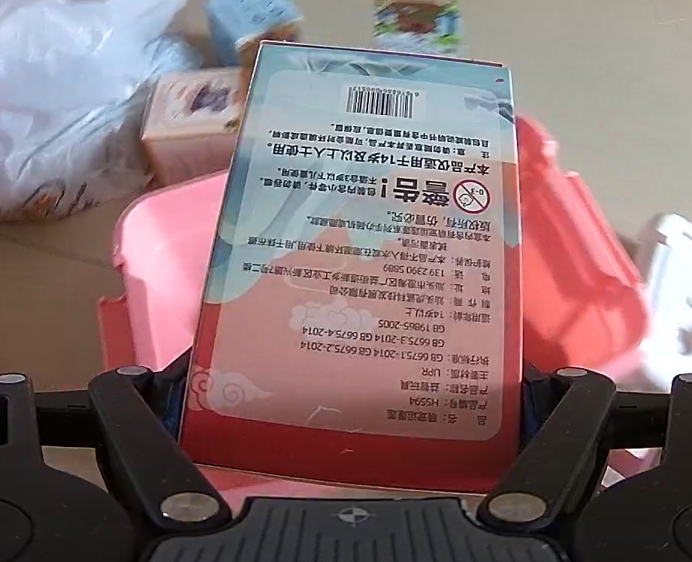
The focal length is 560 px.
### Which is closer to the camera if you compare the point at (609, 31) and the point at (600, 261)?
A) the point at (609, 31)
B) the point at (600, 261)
B)

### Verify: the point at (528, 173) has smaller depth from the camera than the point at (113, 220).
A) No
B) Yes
B)

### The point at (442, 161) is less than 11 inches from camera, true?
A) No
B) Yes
B)

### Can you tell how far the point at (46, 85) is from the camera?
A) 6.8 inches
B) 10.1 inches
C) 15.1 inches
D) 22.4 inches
C)

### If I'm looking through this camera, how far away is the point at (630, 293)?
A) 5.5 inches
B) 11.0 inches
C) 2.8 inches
B)

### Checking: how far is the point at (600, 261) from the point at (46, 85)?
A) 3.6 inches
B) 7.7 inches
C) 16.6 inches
C)

